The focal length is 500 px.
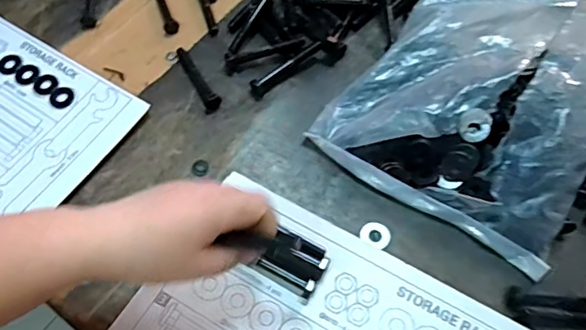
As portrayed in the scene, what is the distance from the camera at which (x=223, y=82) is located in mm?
497

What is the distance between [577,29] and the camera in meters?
0.458

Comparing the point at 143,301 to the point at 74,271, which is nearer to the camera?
the point at 74,271

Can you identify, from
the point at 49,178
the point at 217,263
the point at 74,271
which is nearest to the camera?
the point at 74,271

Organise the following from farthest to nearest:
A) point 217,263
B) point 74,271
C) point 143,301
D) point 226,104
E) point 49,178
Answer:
1. point 226,104
2. point 49,178
3. point 143,301
4. point 217,263
5. point 74,271

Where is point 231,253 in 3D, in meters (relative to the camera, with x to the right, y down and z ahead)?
(-0.040, 0.056, 0.314)

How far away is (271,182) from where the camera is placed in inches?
17.51

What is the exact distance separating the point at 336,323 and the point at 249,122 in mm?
200

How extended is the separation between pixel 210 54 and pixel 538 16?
302 mm

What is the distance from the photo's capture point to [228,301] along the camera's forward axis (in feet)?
1.242

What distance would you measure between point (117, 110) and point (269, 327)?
24.6 centimetres

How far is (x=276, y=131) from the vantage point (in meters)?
0.471

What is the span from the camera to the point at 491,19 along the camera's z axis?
18.59 inches

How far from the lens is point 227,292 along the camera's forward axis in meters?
0.381

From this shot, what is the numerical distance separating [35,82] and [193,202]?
293 mm

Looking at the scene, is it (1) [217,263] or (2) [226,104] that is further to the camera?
(2) [226,104]

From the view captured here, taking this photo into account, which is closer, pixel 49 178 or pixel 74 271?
pixel 74 271

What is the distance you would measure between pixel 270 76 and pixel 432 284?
0.778 ft

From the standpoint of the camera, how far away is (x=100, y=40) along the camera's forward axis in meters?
0.517

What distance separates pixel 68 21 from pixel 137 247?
0.353 meters

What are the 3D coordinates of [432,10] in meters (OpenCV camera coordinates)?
(0.127, -0.141, 0.483)

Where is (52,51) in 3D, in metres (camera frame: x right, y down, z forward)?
(-0.247, -0.116, 0.503)

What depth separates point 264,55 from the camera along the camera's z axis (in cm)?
50.4
